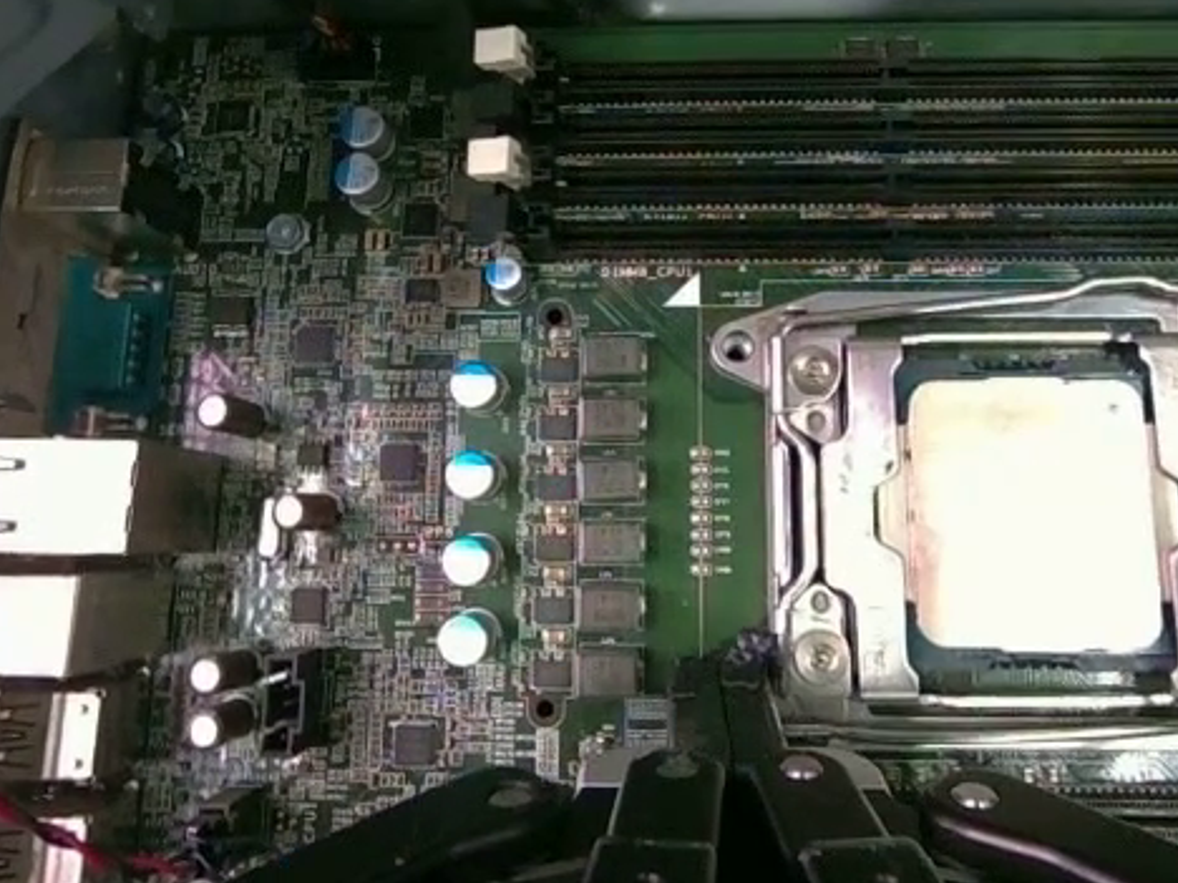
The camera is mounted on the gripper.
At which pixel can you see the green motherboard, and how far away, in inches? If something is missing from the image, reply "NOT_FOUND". column 353, row 454, 6.9 inches
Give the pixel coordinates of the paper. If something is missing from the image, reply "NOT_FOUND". NOT_FOUND
